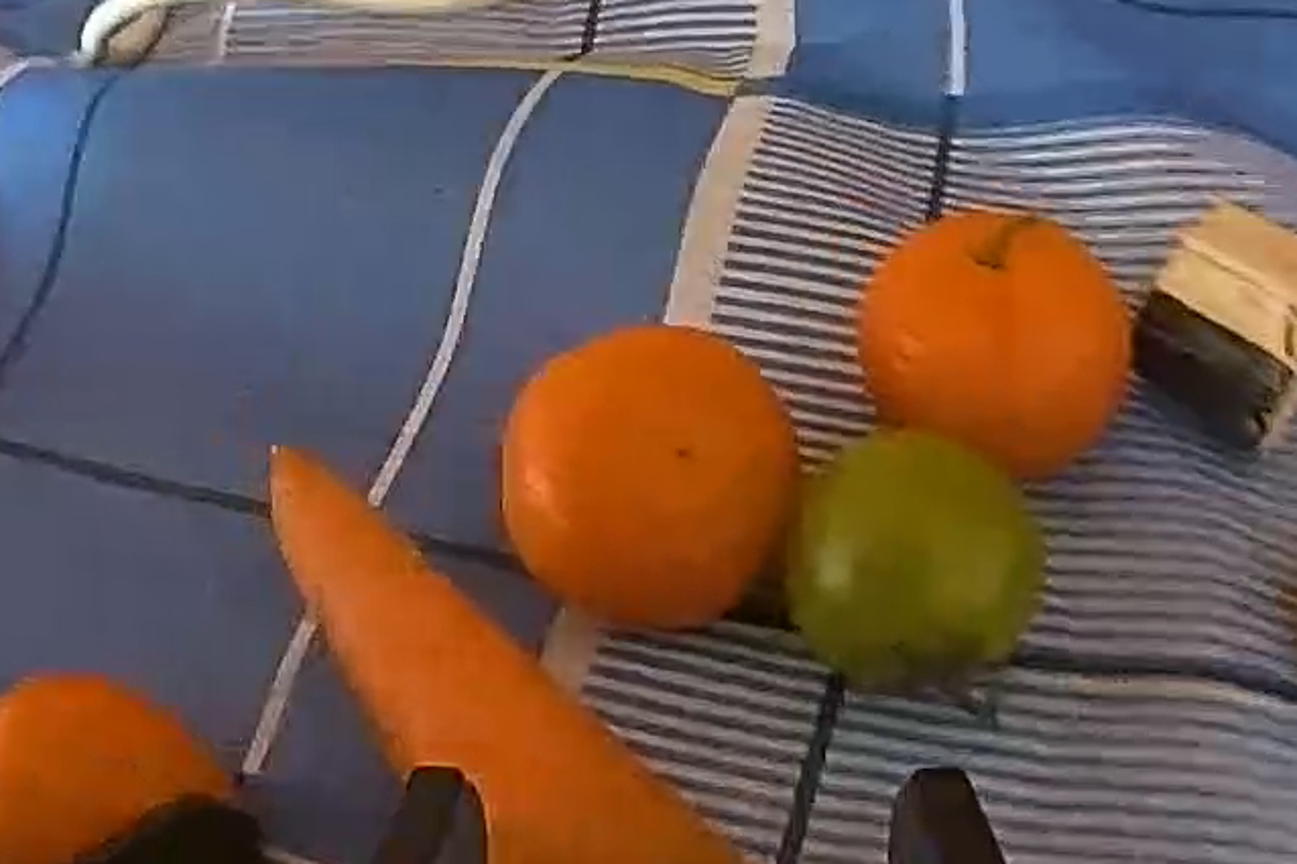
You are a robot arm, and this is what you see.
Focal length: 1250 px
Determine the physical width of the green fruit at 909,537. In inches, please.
around 1.2in
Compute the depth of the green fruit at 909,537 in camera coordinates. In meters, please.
around 0.149m
